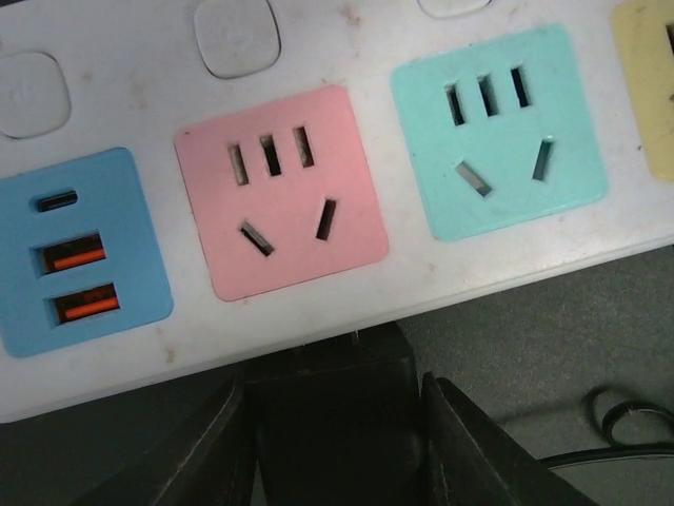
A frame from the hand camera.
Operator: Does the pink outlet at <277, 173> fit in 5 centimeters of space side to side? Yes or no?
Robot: yes
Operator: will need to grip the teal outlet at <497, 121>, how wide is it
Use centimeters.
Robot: around 3.3 centimeters
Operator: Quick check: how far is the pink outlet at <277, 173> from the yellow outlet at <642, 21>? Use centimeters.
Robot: around 7.1 centimeters
